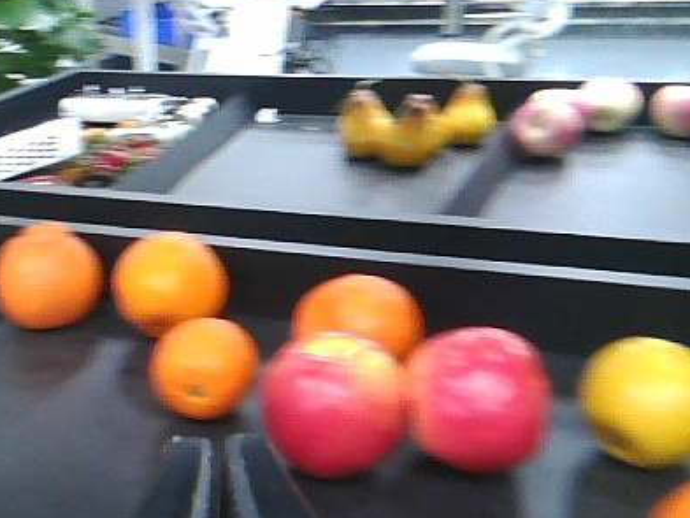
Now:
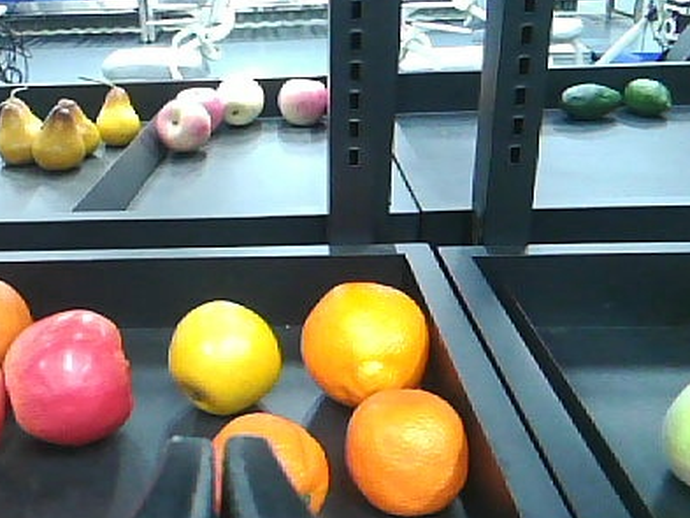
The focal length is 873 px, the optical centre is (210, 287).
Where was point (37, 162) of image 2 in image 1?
[384, 157]
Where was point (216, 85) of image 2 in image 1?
[576, 86]
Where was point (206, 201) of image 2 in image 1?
[577, 214]
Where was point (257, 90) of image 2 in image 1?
[629, 94]
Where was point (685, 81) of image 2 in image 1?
out of view
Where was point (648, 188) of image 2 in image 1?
out of view
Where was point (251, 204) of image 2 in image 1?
[632, 223]
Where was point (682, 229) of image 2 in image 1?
out of view
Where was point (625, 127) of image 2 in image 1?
out of view
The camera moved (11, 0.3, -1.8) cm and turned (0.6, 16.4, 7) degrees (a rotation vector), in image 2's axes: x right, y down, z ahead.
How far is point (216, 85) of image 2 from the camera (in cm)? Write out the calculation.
Match in image 1: (576, 86)
Lens distortion: small
With the camera's turn undone = (576, 86) rotated by (-0.6, -16.4, -7) degrees = (283, 84)
Parallax in x = 283 - 216 = 67 px
Pixels from centre = 283 - 210 = 73 px
Depth = (focal length * move right - pixels from centre * move ahead) / parallax = (873 * 11 - 73 * (-1.8)) / 67 = (9603 - (-131.4)) / 67 = 9734.4 / 67 = 145.3 cm
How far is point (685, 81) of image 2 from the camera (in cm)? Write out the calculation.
Match in image 1: out of view, so can't triangulate
Depth: about 140.1 cm
